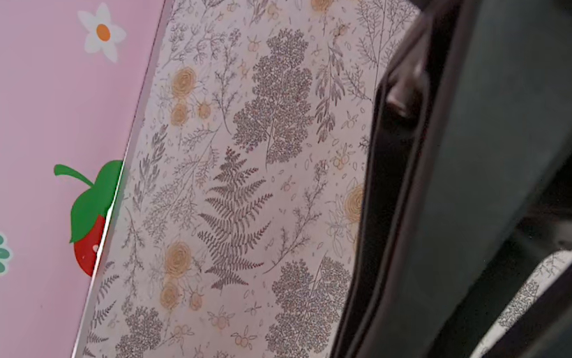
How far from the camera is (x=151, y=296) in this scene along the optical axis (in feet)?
1.917

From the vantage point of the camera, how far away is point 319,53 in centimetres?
56.3

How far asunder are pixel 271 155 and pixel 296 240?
0.103 meters

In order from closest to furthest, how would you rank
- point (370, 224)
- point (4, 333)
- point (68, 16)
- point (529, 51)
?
point (529, 51) < point (370, 224) < point (4, 333) < point (68, 16)

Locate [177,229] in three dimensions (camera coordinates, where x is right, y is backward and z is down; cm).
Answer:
(-12.6, -59.5, 6.1)

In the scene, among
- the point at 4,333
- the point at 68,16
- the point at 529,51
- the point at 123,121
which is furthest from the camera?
the point at 123,121

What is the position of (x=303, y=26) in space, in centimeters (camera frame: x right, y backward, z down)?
(2.7, -58.7, -16.2)

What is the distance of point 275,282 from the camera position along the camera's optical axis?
0.502m

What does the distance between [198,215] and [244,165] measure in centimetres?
8.0

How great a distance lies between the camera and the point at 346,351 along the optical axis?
8.6cm

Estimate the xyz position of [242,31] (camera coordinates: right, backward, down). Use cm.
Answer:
(-4.7, -63.5, -16.4)

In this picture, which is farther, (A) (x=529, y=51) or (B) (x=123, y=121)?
(B) (x=123, y=121)

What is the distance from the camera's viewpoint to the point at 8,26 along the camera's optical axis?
59.5 centimetres

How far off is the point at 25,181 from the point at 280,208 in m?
0.299

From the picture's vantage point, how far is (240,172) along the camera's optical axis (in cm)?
57.1

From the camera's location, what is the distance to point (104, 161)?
0.685 meters

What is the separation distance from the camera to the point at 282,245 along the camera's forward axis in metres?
0.511

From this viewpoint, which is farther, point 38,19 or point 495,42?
point 38,19

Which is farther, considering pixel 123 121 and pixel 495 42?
pixel 123 121

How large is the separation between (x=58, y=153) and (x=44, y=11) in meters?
0.147

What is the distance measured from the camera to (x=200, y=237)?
57.3 cm

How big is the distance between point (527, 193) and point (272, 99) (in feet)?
1.737

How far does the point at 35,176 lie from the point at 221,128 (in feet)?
0.718
